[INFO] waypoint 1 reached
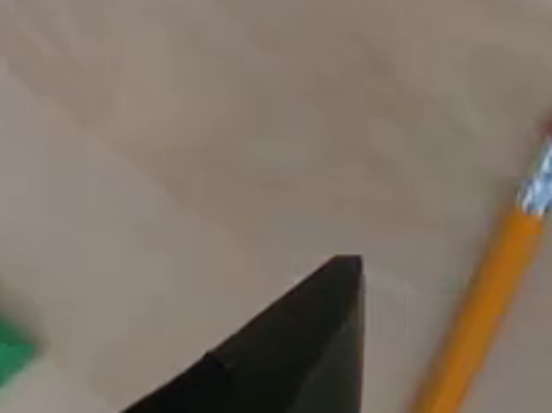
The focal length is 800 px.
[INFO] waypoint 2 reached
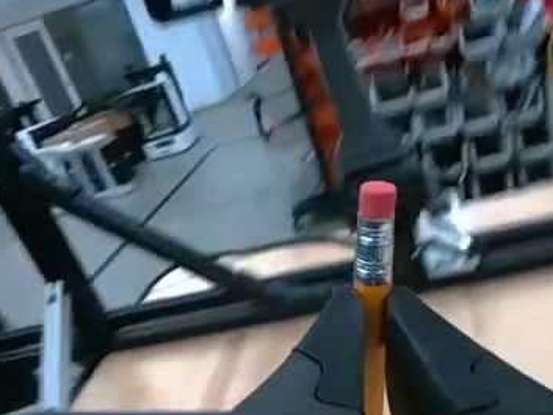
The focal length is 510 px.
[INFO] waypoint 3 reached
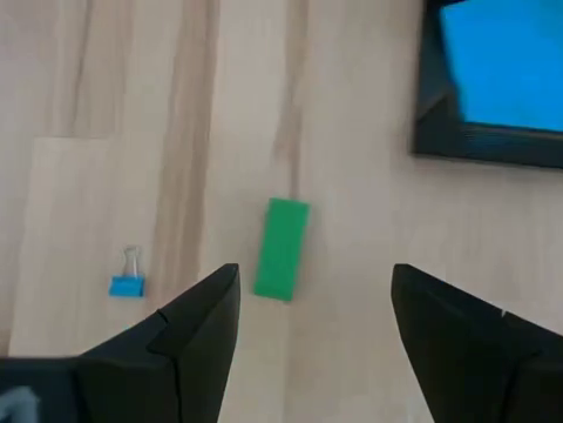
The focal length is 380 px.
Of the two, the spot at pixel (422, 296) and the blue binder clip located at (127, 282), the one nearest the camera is the spot at pixel (422, 296).
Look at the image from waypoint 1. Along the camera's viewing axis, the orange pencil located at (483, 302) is 16 cm out.
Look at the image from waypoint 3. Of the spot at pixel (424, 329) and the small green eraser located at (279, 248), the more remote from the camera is the small green eraser located at (279, 248).
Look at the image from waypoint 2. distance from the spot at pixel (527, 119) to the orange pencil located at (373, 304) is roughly 206 cm
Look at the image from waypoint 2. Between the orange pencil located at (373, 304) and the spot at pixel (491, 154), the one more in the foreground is the orange pencil located at (373, 304).
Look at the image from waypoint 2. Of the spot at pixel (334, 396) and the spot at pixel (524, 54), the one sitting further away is the spot at pixel (524, 54).
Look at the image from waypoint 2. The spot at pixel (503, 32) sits 177 cm from the camera.
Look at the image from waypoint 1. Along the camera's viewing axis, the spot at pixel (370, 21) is 15 cm out.
